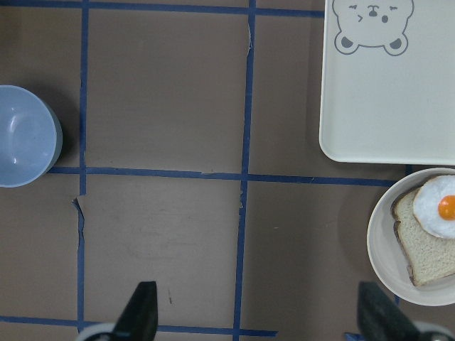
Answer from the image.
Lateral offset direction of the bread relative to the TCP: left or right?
right

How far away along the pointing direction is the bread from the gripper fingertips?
12.0 inches

